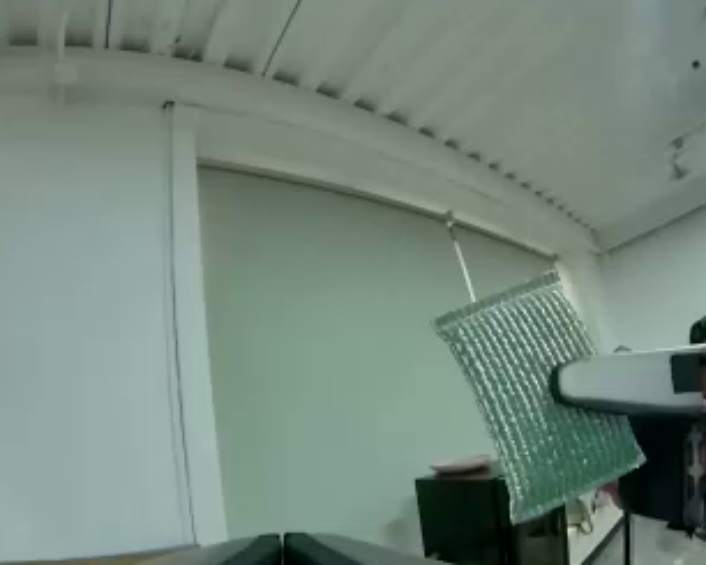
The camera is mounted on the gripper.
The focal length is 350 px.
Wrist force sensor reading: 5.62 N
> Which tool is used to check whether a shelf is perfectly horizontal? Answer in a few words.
A spirit level.
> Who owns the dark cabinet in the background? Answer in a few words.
Can't tell from the photo.
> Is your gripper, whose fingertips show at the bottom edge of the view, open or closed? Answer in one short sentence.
My gripper looks closed, with its two dark fingertips nearly touching.
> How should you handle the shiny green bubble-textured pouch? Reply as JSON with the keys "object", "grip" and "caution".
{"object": "shiny green bubble-textured pouch", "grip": "pinch gently near an edge", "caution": "avoid squeezing hard, as the bubbles could pop or any contents could be damaged"}
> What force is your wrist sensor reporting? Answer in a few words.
5.62 N
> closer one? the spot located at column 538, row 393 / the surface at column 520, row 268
The spot located at column 538, row 393.
